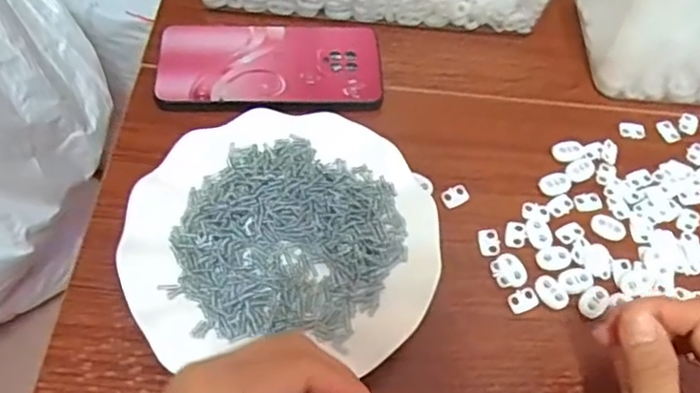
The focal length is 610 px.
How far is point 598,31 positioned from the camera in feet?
1.563

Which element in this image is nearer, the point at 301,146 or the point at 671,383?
the point at 671,383

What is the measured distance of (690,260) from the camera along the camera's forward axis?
0.398 metres

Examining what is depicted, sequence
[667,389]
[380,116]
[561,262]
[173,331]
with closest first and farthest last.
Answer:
[667,389]
[173,331]
[561,262]
[380,116]

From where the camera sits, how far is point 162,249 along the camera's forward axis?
0.366m

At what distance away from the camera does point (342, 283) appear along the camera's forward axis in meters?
0.365

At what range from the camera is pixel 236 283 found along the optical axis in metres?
0.361

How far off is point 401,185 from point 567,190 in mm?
121

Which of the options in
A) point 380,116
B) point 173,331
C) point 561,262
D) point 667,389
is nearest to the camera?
point 667,389

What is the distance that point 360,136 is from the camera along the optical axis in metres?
0.415

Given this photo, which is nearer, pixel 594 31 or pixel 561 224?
pixel 561 224

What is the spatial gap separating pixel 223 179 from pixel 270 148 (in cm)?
4.0

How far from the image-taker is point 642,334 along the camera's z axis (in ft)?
0.971

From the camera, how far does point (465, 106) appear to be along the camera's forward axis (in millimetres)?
462

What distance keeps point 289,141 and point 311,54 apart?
0.285 feet

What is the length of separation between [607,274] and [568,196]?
61 mm

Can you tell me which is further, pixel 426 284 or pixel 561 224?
pixel 561 224

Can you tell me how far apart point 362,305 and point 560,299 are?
0.124 meters

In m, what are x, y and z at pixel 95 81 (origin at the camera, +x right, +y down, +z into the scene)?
(-0.297, -0.134, 0.713)

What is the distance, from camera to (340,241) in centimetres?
37.8

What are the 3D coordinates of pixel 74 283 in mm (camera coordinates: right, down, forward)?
(-168, 53, 371)

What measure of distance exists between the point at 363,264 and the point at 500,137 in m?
0.153

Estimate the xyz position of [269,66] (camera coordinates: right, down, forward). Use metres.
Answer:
(-0.060, -0.097, 0.454)
